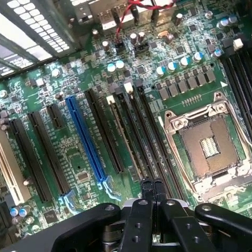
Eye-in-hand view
How wide does the CPU socket at pixel 207,144 measure? Reply in plain English.
=> The real-world width of the CPU socket at pixel 207,144 is close to 0.077 m.
Depth reading at the CPU socket at pixel 207,144? Reply in plain English.
=> Measured from the camera, the CPU socket at pixel 207,144 is 0.216 m away.
